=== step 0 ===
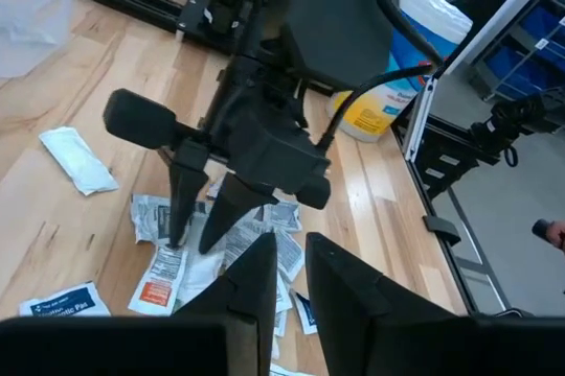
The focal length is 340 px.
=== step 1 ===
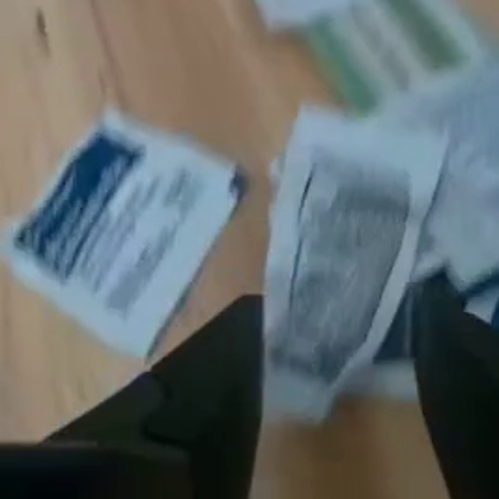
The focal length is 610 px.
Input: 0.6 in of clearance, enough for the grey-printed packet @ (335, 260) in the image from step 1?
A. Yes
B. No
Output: B
